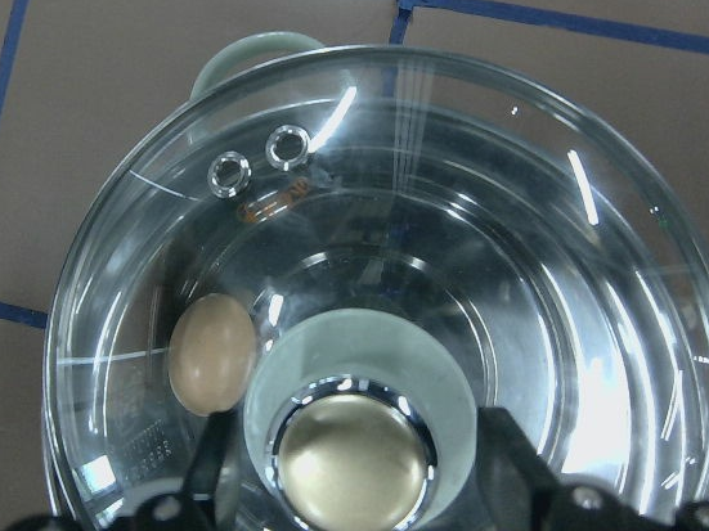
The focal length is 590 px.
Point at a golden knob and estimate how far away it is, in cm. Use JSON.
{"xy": [351, 462], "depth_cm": 15.1}
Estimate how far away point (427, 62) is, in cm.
20.9
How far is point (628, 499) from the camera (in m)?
0.208
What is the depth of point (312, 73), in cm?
21.2
